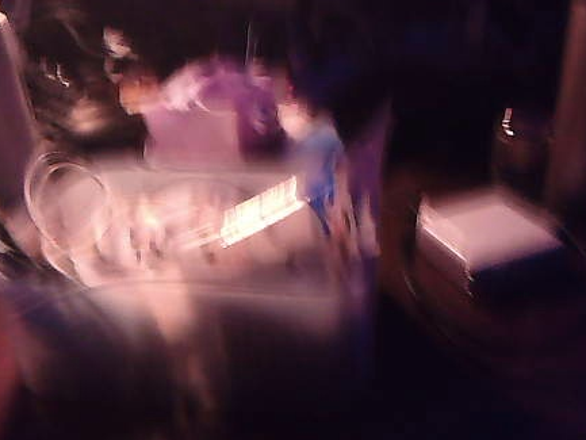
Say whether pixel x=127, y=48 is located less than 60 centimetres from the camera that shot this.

No

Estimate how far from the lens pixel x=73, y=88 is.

It's 83.4 centimetres away.

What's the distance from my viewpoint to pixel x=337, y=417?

It's roughly 33.6 centimetres from the lens.

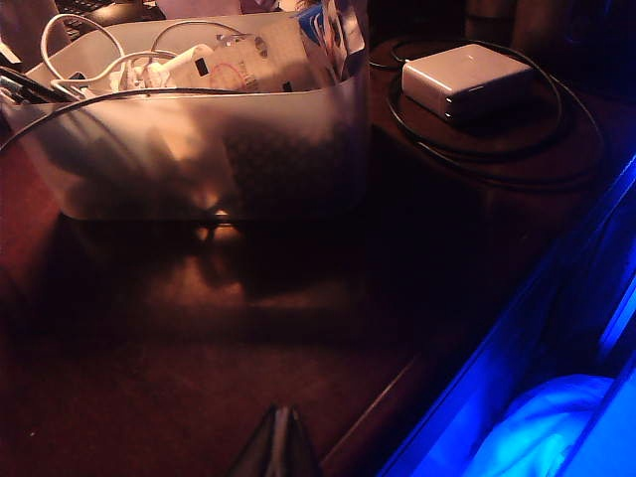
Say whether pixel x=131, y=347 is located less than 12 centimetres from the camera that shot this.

No

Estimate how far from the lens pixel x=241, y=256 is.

It's 27.0 centimetres away.

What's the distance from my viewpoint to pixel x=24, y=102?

It's roughly 26.2 centimetres from the lens.

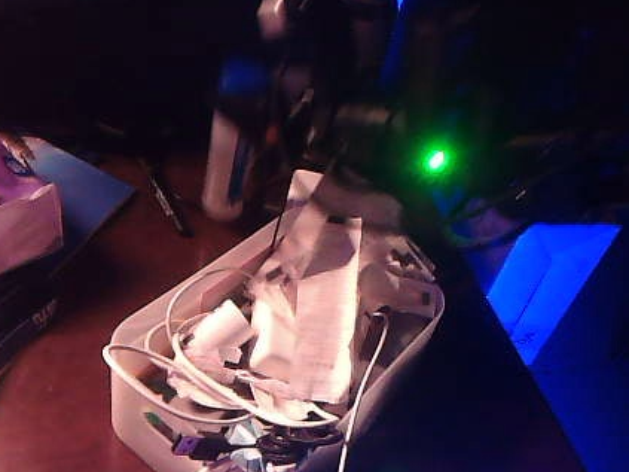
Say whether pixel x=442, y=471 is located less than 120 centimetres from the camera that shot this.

Yes

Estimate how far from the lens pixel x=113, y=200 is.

It's 63.9 centimetres away.

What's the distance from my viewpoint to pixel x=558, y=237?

It's roughly 72.2 centimetres from the lens.

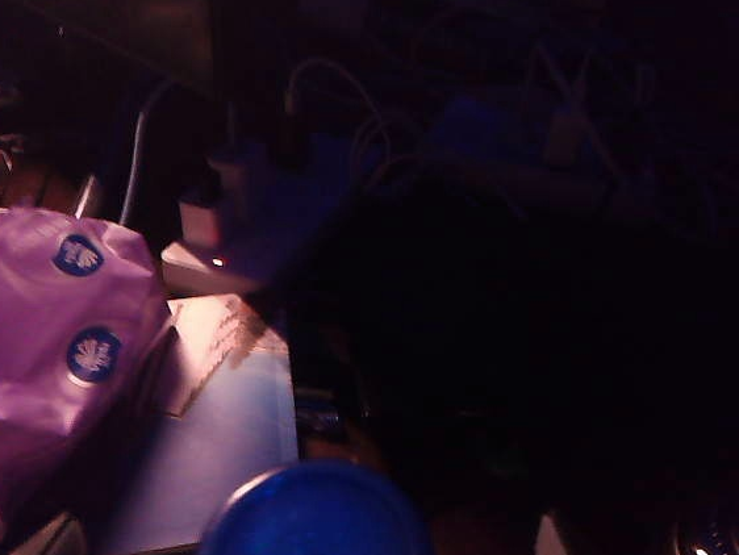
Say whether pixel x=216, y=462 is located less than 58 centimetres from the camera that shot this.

Yes

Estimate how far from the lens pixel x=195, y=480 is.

It's 26.8 centimetres away.

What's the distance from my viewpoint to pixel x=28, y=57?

It's roughly 58.8 centimetres from the lens.

